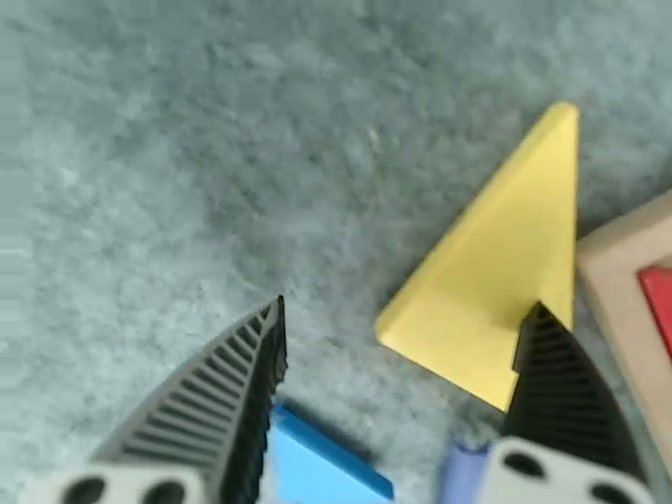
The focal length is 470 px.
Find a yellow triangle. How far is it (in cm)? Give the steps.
Pixel: (505, 257)
Edges: (464, 213), (571, 300)
Size in the image = √((571 - 464)² + (300 - 213)²) = 138 px
Real size ≈ 3.9 cm
Distance = focal length × real size / size in the image = 470 × 3.9 / 138 = 13.3 cm
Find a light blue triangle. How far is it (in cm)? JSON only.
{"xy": [318, 471], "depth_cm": 15.2}
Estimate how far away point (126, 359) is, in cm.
15.1
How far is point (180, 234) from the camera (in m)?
0.133
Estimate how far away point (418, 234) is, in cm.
13.2
